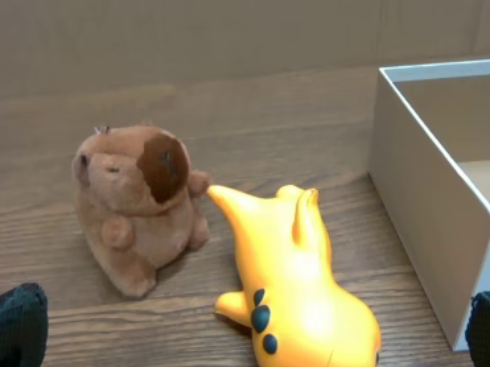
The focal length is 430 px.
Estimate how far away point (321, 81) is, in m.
0.584
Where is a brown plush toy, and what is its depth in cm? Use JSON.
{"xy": [138, 181], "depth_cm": 25.7}
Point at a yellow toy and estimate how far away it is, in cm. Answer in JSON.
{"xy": [311, 322], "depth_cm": 20.1}
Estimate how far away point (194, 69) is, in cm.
59.5
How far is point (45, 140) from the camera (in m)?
0.490
